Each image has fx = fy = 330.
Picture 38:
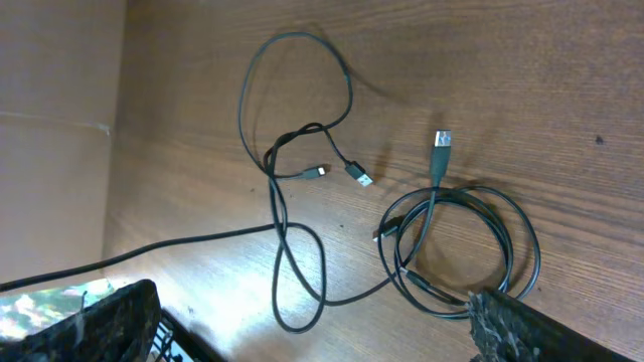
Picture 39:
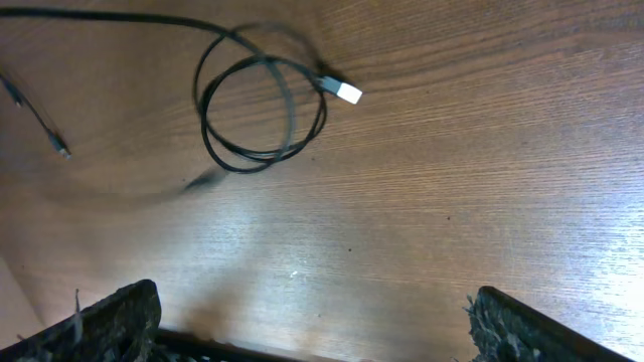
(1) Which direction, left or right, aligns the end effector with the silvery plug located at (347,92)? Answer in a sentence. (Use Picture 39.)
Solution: For alignment with the silvery plug located at (347,92), the direction of travel is right.
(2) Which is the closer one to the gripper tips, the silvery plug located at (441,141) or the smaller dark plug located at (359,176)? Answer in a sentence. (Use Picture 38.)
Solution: Weighing the silvery plug located at (441,141) against the smaller dark plug located at (359,176), the one closer to the hand is the silvery plug.
